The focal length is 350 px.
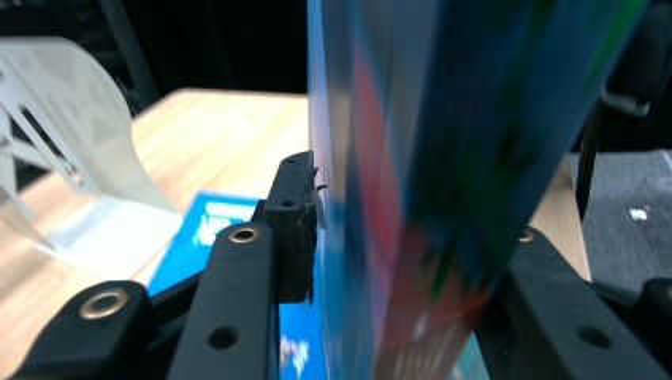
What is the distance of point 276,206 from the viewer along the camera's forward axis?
0.271 ft

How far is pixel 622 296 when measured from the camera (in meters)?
0.066

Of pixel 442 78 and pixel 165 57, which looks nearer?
pixel 442 78

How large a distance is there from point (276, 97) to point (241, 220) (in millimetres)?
328

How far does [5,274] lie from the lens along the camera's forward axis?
1.033ft

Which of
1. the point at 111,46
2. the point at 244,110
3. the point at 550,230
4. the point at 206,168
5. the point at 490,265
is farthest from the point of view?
the point at 111,46

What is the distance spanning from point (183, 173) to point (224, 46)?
1086 mm

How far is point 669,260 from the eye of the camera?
3.262 feet

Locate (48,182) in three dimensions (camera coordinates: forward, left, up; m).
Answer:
(0.430, 0.363, 0.009)

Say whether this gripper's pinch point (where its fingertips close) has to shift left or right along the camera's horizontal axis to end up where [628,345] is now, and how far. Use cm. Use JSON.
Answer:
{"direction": "right", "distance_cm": 3.3}

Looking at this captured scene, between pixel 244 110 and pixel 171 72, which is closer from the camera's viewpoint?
pixel 244 110

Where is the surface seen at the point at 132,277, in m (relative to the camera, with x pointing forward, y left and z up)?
(0.295, 0.176, -0.076)

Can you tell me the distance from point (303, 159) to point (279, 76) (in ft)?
4.280

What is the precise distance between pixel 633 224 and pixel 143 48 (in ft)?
5.937

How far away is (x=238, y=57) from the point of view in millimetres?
1335

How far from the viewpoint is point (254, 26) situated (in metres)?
1.241

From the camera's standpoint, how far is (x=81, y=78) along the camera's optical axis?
26.8cm

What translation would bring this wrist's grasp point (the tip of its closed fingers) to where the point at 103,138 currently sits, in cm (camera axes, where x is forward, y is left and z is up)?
(20.0, 22.2, 4.9)

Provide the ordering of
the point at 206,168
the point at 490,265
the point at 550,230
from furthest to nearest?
the point at 206,168, the point at 550,230, the point at 490,265

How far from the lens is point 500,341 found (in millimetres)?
69

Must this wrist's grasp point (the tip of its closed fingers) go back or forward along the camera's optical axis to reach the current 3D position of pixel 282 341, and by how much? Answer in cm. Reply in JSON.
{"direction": "forward", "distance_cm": 9.2}

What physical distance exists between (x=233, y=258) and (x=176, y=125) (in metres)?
0.507

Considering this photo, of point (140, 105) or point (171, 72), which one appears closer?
point (171, 72)

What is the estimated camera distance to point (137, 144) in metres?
0.481

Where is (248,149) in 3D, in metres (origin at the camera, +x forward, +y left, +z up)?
(0.438, 0.112, 0.052)

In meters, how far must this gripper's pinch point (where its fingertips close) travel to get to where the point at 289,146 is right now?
0.334

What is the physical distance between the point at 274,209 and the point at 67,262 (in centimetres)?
33.6
